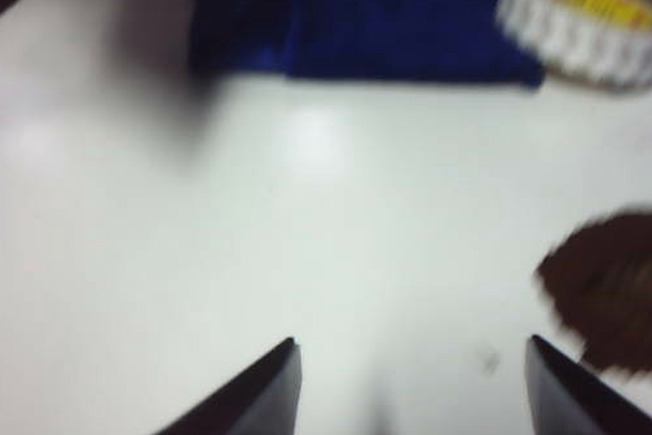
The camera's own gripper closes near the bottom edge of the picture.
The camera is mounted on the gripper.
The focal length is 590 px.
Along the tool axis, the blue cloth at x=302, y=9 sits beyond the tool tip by 31 cm.
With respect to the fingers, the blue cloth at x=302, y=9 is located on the left.
